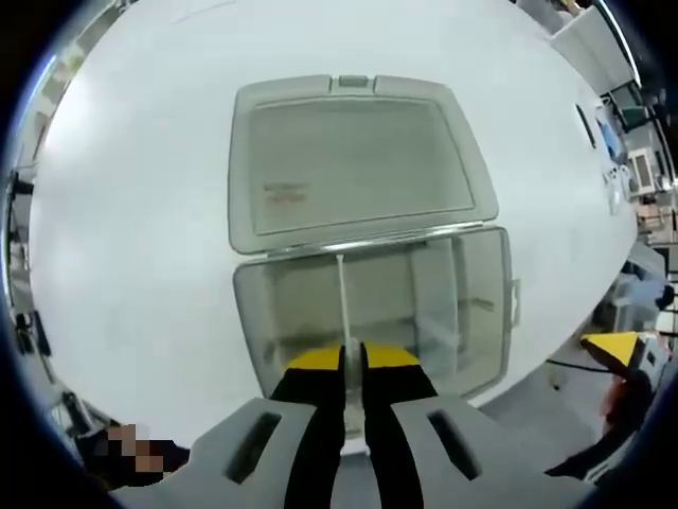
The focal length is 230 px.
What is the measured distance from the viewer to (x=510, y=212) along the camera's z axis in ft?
0.57

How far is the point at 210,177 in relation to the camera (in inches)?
5.43

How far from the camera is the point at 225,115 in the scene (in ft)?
0.46

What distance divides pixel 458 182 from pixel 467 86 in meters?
0.14

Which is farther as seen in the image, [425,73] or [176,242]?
[425,73]

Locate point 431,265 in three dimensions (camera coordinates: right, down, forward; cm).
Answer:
(6.3, 1.3, 16.1)

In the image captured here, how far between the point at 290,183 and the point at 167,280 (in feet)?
0.40

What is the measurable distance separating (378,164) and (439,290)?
10.2 centimetres

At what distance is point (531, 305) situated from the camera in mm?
179

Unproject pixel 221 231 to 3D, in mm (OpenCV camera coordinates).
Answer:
(-88, -11, 139)

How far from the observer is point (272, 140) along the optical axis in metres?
0.13

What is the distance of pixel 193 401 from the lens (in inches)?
5.14

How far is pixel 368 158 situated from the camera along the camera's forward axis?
0.469ft

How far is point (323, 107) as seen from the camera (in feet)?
0.45

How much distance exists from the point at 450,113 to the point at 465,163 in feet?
0.15

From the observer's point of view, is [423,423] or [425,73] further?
[425,73]

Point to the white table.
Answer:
(138,212)

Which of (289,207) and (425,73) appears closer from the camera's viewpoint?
(289,207)
